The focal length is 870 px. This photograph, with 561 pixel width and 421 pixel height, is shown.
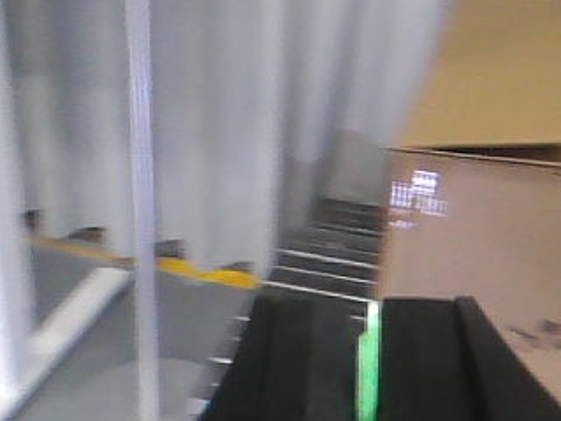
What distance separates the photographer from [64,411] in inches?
59.80

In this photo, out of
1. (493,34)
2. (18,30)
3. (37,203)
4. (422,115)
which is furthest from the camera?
(37,203)

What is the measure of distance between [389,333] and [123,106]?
1631mm

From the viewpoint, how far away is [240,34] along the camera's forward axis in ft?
5.082

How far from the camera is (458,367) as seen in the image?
0.106 meters

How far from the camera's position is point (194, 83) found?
162.7 centimetres

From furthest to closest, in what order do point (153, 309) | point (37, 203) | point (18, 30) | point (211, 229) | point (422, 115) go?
1. point (37, 203)
2. point (211, 229)
3. point (18, 30)
4. point (153, 309)
5. point (422, 115)

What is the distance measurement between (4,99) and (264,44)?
43.1 centimetres

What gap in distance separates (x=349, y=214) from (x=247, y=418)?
5.433 ft

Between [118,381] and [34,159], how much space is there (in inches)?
21.22

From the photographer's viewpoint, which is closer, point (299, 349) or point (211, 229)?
point (299, 349)

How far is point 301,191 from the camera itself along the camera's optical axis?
170.9 cm

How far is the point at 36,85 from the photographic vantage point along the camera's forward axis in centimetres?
170.0

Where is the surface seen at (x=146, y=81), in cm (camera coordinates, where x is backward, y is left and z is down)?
(-113.5, 17.3, -16.7)

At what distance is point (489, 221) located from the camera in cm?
96.8

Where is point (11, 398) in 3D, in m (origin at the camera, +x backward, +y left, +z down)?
(-1.503, 0.433, 0.303)

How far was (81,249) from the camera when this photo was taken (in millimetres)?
1889

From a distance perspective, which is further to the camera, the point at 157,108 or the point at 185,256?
the point at 185,256

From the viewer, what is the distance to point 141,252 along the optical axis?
4.236 feet

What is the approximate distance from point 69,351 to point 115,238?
28.4 centimetres

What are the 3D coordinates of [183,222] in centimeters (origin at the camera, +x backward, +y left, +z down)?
(-183.3, 19.9, 2.5)

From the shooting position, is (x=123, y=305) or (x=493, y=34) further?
(x=123, y=305)

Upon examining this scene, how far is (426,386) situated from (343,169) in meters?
1.657
